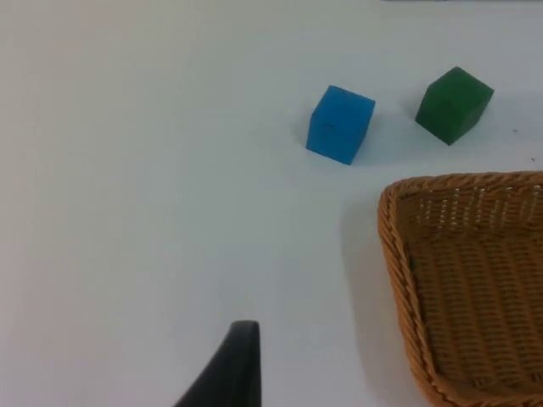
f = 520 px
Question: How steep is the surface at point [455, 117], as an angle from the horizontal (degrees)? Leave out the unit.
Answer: 88

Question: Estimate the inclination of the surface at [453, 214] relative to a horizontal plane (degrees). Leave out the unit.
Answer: 72

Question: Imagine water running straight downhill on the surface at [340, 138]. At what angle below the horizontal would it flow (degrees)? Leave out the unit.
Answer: 89

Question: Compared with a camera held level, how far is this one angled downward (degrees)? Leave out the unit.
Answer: 55

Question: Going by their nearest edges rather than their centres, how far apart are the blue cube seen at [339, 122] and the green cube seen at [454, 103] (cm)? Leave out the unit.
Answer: 5.9

